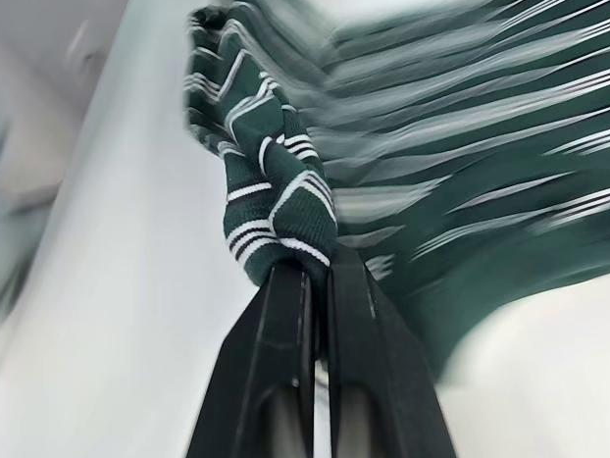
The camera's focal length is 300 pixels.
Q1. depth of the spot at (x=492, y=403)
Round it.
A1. 10cm.

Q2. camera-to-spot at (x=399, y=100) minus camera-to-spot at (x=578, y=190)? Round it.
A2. 6cm.

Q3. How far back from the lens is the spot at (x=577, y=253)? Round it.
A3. 12cm.

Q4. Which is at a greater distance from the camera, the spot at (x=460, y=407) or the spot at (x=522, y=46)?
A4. The spot at (x=522, y=46).

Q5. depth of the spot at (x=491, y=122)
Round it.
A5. 16cm.

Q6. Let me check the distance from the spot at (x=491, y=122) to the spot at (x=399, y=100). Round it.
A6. 6cm.

